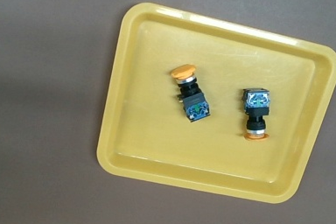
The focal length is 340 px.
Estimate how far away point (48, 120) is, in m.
0.532
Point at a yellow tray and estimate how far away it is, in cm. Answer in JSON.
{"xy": [158, 145], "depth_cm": 55.2}
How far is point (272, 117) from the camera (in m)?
0.548
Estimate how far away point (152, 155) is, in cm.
55.5
